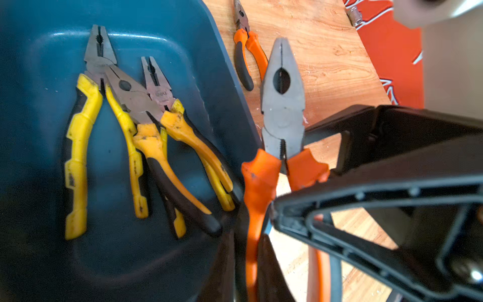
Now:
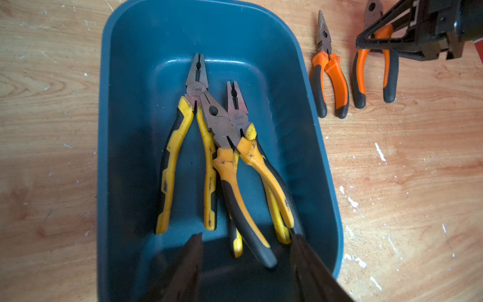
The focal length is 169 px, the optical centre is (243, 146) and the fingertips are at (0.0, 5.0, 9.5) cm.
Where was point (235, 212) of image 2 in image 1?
[169, 188]
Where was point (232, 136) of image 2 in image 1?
[153, 111]
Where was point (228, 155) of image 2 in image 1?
[149, 131]
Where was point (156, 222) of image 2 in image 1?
[64, 224]
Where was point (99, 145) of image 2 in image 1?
out of view
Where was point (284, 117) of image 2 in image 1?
[212, 93]
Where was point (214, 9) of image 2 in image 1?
out of view
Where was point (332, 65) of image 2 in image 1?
[252, 42]
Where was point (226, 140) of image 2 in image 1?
[146, 115]
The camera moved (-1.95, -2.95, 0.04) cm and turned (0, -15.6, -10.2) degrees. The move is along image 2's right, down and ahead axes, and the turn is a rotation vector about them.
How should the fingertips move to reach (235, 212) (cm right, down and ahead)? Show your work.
Match in image 1: (169, 188)
Lens distortion: small
With the camera's turn undone = (169, 188) rotated by (0, 15.6, 10.2) degrees = (213, 176)
Shift in y = 176 - 212 = -36 px
Pixels from centre = 176 - 146 = 30 px
Depth = (focal length * move down - pixels from centre * move ahead) / shift = (169 * (-2.95) - 30 * 0.04) / (-36) = (-498.55 - 1.2) / (-36) = -499.75 / (-36) = 13.9 cm
Right of the camera ~ -0.6 cm
Down from the camera ~ 5.0 cm
Offset = (right, down, depth) - fingertips = (-0.6, 5.0, 13.9) - (0.0, 5.0, 9.5) = (-0.6, 0.0, 4.4) cm
Between the fingers? no
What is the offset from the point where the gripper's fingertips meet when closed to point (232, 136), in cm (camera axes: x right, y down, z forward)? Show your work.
Match in image 1: (153, 111)
Lens distortion: small
With the camera's turn undone = (153, 111) rotated by (0, 15.6, 10.2) degrees = (212, 104)
Shift in y = 104 - 136 = -32 px
Pixels from centre = 104 - 146 = -42 px
Depth = (focal length * move down - pixels from centre * move ahead) / shift = (169 * (-2.95) - (-42) * 0.04) / (-32) = (-498.55 - (-1.68)) / (-32) = -496.87 / (-32) = 15.5 cm
Right of the camera = (x - centre x) * depth / focal length = (232 - 243) * 15.5 / 169 = -1.0 cm
Down from the camera = (y - centre y) * depth / focal length = (136 - 146) * 15.5 / 169 = -0.9 cm
Offset = (right, down, depth) - fingertips = (-1.0, -0.9, 15.5) - (0.0, 5.0, 9.5) = (-1.0, -5.9, 6.0) cm
Between the fingers? no
